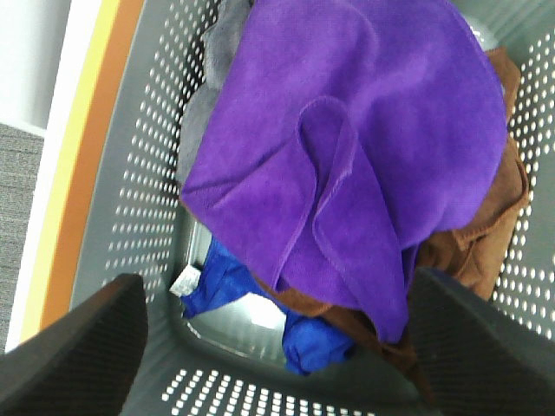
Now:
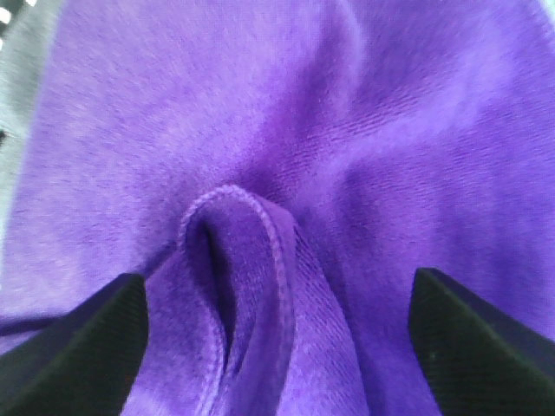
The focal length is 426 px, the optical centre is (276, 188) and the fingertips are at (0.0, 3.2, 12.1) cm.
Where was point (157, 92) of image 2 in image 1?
[284, 58]
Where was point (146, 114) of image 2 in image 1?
[279, 70]
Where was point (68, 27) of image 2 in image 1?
[249, 28]
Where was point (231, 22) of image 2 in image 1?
[317, 27]
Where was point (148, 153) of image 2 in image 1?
[279, 89]
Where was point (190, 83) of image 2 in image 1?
[298, 55]
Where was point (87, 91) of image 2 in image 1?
[255, 56]
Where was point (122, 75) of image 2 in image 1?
[270, 50]
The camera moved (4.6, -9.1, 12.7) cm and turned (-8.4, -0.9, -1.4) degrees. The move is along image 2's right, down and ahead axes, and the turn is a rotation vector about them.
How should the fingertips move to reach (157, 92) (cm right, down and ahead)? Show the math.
Same point in image 1: (284, 58)
Lens distortion: small
With the camera's turn undone = (284, 58) rotated by (8.4, 0.9, 1.4) degrees = (296, -14)
Shift in x = 296 - 157 = 139 px
Pixels from centre = 296 - 276 = 20 px
Depth = (focal length * move right - pixels from centre * move ahead) / shift = (426 * 4.6 - 20 * 12.7) / 139 = (1959.6 - 254) / 139 = 1705.6 / 139 = 12.3 cm
Right of the camera = (x - centre x) * depth / focal length = (157 - 276) * 12.3 / 426 = -3.4 cm
Down from the camera = (y - centre y) * depth / focal length = (92 - 188) * 12.3 / 426 = -2.8 cm
From the fingertips = (right, down, depth) - fingertips = (-3.4, -2.8, 12.3) - (0.0, 3.2, 12.1) = (-3.4, -6.0, 0.2) cm
Between the fingers? no
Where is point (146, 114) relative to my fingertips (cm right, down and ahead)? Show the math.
Same point in image 1: (279, 70)
Lens distortion: small
With the camera's turn undone = (279, 70) rotated by (8.4, 0.9, 1.4) degrees = (290, 0)
Shift in x = 290 - 146 = 144 px
Pixels from centre = 290 - 276 = 14 px
Depth = (focal length * move right - pixels from centre * move ahead) / shift = (426 * 4.6 - 14 * 12.7) / 144 = (1959.6 - 177.8) / 144 = 1781.8 / 144 = 12.4 cm
Right of the camera = (x - centre x) * depth / focal length = (146 - 276) * 12.4 / 426 = -3.8 cm
Down from the camera = (y - centre y) * depth / focal length = (114 - 188) * 12.4 / 426 = -2.2 cm
From the fingertips = (right, down, depth) - fingertips = (-3.8, -2.2, 12.4) - (0.0, 3.2, 12.1) = (-3.8, -5.4, 0.3) cm
Between the fingers? no
